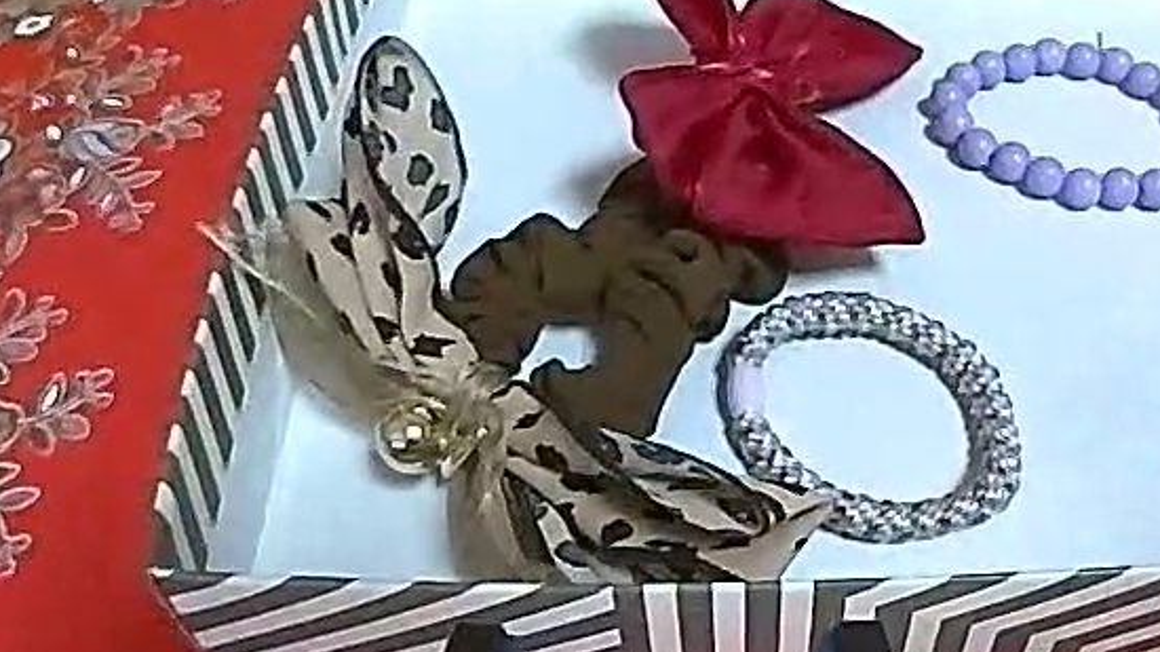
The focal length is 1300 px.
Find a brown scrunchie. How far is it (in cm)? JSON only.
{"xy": [654, 288], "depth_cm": 25.8}
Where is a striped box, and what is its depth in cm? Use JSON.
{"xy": [1007, 621], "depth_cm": 19.9}
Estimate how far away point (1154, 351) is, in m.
0.266
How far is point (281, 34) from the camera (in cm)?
37.1
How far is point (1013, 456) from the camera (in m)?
0.250
